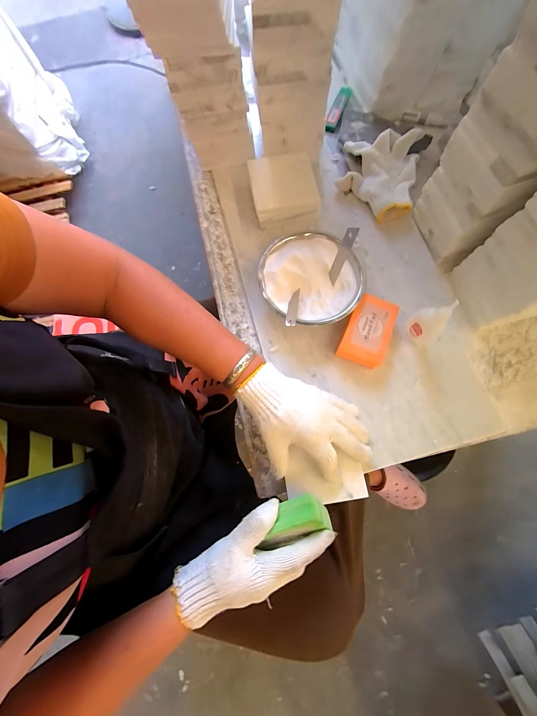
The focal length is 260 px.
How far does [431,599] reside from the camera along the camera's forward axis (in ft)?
3.21

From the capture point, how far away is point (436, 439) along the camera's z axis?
1.137ft

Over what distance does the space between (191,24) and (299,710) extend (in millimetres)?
1764

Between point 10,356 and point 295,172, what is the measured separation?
1.489 feet

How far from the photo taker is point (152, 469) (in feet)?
1.08

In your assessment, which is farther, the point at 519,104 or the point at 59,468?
the point at 519,104

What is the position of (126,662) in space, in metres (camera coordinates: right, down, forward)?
(-0.135, 0.290, 0.243)

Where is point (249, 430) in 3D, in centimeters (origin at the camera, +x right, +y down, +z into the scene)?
(-2.7, 10.5, 37.0)

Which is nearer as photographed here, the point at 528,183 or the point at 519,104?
the point at 519,104

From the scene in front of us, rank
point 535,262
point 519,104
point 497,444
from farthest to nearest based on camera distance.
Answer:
point 497,444, point 535,262, point 519,104

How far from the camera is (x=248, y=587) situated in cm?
26.2

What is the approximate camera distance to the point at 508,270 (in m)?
0.32

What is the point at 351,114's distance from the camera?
47.9 centimetres

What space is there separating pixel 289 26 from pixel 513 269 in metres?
0.39

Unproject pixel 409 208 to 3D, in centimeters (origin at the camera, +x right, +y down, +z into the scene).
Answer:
(22.9, -24.4, 41.7)

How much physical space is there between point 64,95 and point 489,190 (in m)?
2.27

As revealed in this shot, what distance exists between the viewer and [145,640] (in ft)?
0.82

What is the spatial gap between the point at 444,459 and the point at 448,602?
28.14 inches

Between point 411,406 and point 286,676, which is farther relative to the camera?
point 286,676

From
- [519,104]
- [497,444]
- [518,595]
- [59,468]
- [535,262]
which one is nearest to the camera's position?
[59,468]

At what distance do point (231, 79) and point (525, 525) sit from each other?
1784 mm

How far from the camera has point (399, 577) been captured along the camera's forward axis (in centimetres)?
103.7

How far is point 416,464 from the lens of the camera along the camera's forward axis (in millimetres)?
800
